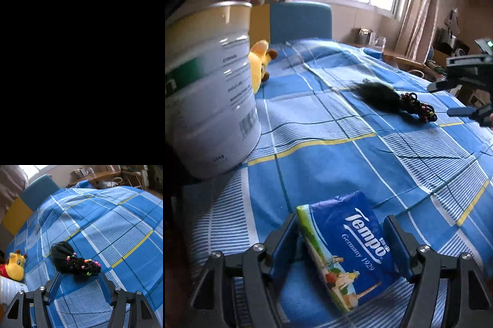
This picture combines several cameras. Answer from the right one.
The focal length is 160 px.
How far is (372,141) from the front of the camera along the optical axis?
19.2 centimetres

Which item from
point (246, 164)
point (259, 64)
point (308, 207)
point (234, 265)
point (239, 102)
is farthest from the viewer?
point (259, 64)

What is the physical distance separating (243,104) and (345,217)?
139 mm

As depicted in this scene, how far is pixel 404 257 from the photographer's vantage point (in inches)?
2.50

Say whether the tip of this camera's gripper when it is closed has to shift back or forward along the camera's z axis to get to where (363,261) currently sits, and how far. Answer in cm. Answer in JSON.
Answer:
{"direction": "back", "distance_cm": 5.1}

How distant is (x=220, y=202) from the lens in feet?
0.393

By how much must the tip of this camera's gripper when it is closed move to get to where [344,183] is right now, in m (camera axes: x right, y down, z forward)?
(0.005, -0.027, 0.018)

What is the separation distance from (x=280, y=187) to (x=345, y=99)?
20.4 cm

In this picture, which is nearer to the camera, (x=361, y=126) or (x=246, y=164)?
(x=246, y=164)

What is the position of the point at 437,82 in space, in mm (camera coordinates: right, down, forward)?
(153, -124, 162)

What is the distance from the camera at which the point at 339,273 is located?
0.071 meters

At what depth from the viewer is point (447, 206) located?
0.130 m

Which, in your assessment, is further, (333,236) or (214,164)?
(214,164)

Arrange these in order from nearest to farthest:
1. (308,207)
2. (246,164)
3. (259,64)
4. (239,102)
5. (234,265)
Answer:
(234,265)
(308,207)
(239,102)
(246,164)
(259,64)

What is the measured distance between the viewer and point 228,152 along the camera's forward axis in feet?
0.443

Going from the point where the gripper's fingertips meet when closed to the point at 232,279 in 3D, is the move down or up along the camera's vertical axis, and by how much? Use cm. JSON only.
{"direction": "down", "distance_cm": 1.8}

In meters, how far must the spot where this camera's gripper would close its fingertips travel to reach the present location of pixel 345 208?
0.035

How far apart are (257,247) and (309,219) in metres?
0.035

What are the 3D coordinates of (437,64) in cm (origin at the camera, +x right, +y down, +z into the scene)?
(129.4, -128.8, 125.7)

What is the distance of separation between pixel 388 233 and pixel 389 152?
0.371 ft

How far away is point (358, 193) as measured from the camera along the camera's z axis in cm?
10.8

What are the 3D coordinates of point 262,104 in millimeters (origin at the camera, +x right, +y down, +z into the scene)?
(-114, -102, 234)

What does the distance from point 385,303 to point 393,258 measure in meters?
0.042

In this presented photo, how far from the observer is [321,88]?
28.9 centimetres

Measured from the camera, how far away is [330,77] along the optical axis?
0.341 m

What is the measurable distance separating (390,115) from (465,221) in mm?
204

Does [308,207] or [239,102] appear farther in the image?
[239,102]
